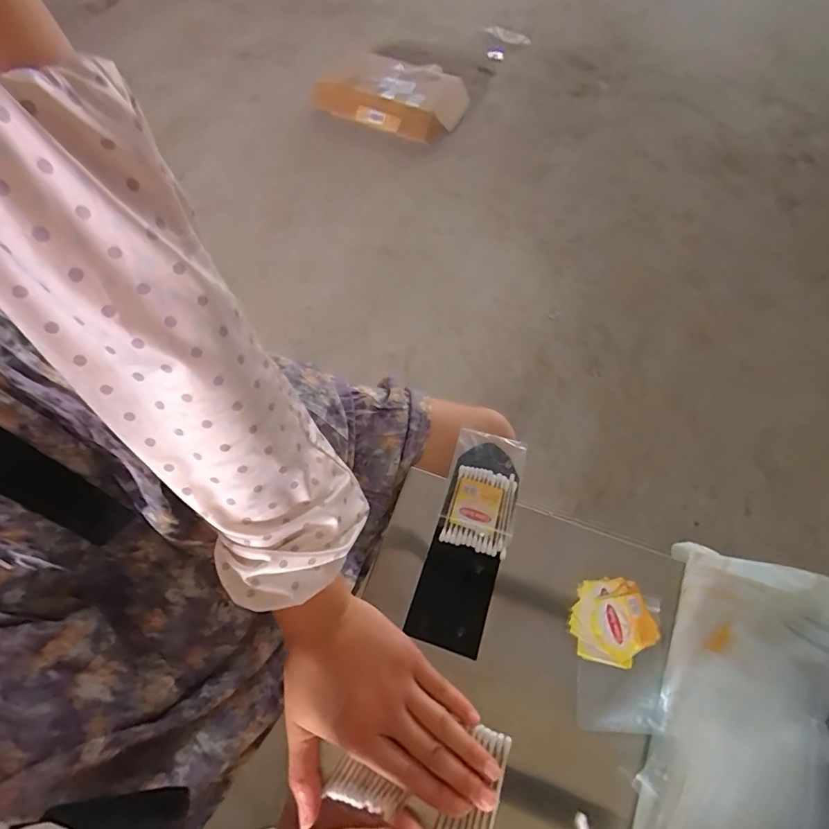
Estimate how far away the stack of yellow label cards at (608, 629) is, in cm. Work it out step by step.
Opposite edges: (568, 626), (659, 627)
Physical span ~ 7.4 cm
Apparent span = sqrt((659 - 568)**2 + (627 - 626)**2) = 91 px
Focal length ~ 460 px
Distance = focal length * physical span / apparent span = 460 * 7.4 / 91 = 37.4 cm
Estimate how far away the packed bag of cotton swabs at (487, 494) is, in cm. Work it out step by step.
Opposite edges: (496, 435), (469, 548)
Physical span ~ 10.5 cm
Apparent span = sqrt((496 - 469)**2 + (548 - 435)**2) = 116 px
Distance = focal length * physical span / apparent span = 460 * 10.5 / 116 = 41.6 cm
